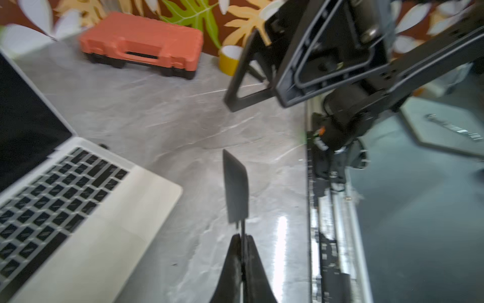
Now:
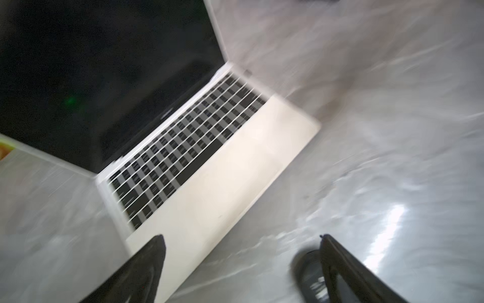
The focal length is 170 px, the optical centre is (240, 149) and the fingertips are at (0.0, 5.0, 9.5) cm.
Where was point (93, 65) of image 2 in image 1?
out of view
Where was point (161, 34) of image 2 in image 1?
out of view
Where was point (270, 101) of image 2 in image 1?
[131, 174]
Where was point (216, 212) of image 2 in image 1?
out of view
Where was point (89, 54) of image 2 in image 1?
out of view
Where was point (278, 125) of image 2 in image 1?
[142, 196]
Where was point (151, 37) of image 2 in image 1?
out of view
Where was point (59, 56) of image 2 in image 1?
out of view
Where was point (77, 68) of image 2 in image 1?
out of view
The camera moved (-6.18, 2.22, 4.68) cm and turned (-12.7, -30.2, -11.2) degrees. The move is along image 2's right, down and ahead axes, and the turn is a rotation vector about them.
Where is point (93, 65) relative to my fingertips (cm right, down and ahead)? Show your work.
Match in image 1: out of view, so can't triangulate
Depth by eye ≈ 21.2 cm
Right of the camera ≈ -18.4 cm
Down from the camera ≈ -9.9 cm
From the fingertips = (right, down, depth) - fingertips = (-18.4, -9.9, 21.2) - (0.0, 5.0, 9.5) = (-18.4, -14.9, 11.7) cm
If I closed now, would that point be between the fingertips? no
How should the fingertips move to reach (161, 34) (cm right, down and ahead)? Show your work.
Match in image 1: out of view, so can't triangulate
Depth by eye ≈ 23.1 cm
Right of the camera ≈ -10.9 cm
Down from the camera ≈ -14.7 cm
From the fingertips = (right, down, depth) - fingertips = (-10.9, -14.7, 23.1) - (0.0, 5.0, 9.5) = (-10.9, -19.7, 13.6) cm
If I closed now, would that point be between the fingertips? no
